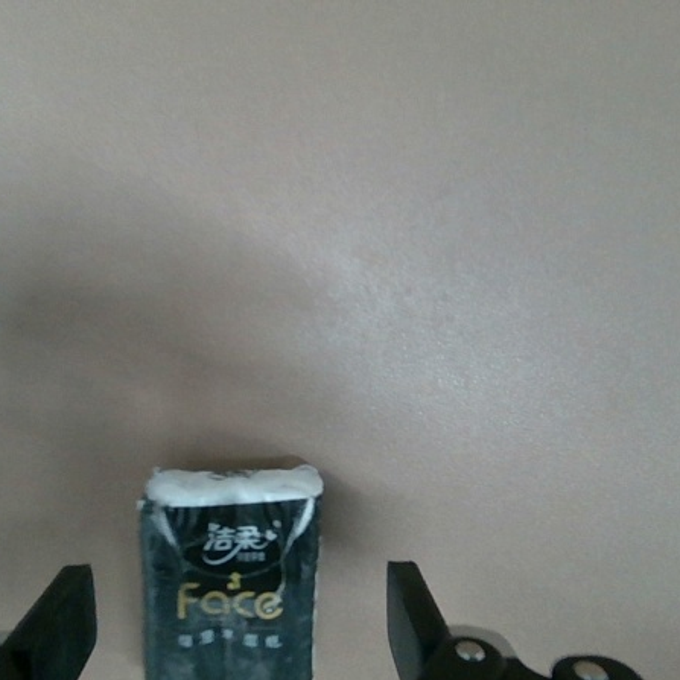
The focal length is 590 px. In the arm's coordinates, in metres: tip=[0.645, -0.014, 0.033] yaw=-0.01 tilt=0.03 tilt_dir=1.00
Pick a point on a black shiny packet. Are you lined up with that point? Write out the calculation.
Black shiny packet: pixel (231, 578)
Spot straight below the gripper: (241, 570)
Gap right in the picture ≈ -0.003 m
Gap up in the picture ≈ -0.002 m
Picture right, in the arm's axes = (cos(yaw), sin(yaw)) = (cos(-0.01), sin(-0.01)) = (1.000, -0.010)
Picture up, in the arm's axes = (-sin(yaw), cos(yaw)) = (0.010, 1.000)
Move = gap right · picture right + gap up · picture up = -0.003 · (1.000, -0.010) + (-0.002) · (0.010, 1.000) = (-0.003, -0.002) m
New position = tip + move = (0.645, -0.014) + (-0.003, -0.002) = (0.642, -0.016) m
Length of the move = √((-0.003)² + (-0.002)²) = 0.004 m
Lined up (within 0.02 m)? 0.004 < 0.02, so yes
